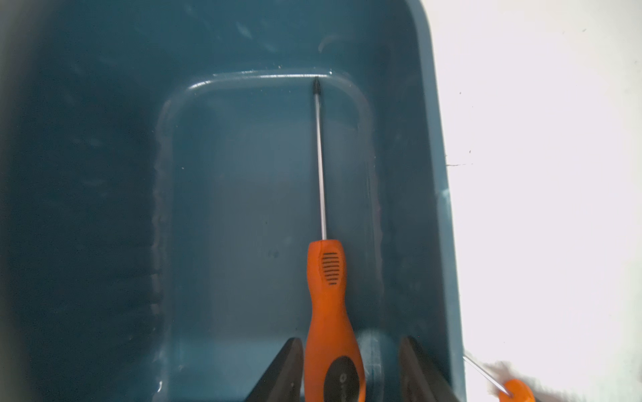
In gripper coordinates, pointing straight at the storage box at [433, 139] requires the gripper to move up.
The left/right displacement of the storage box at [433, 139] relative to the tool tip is 37 mm to the right.
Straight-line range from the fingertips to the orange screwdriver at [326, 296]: 19 mm.
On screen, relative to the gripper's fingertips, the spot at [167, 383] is lower.
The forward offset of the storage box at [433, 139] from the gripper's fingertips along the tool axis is 27 mm.
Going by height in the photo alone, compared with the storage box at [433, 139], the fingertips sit lower.
